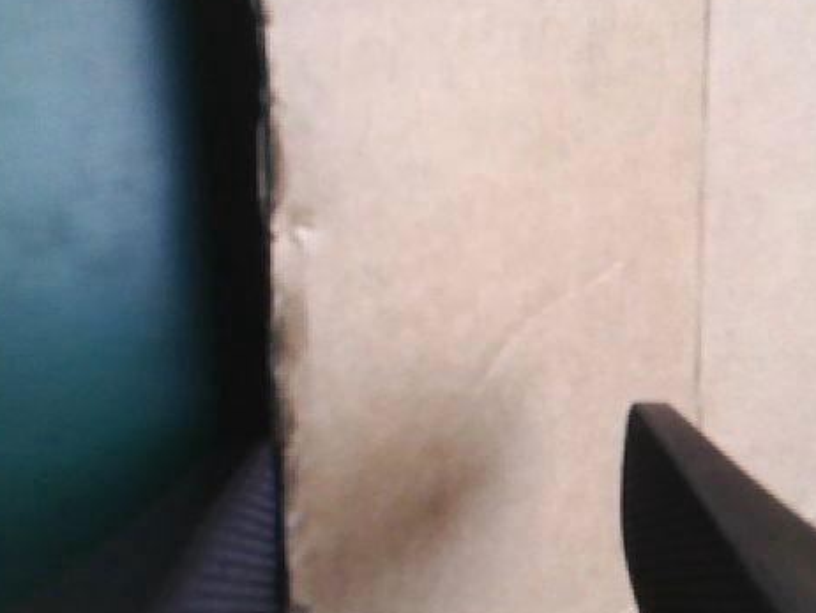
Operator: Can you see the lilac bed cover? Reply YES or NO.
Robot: NO
Operator: Ignoring left-right and up-down, how far ahead of the fingers along the gripper's pointing direction is the box at (493, 128)?
Robot: I'd say 21 mm.
